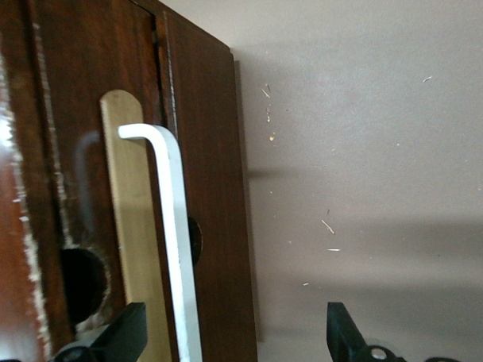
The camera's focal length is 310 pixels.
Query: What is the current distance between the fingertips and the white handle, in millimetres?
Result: Approx. 82 mm.
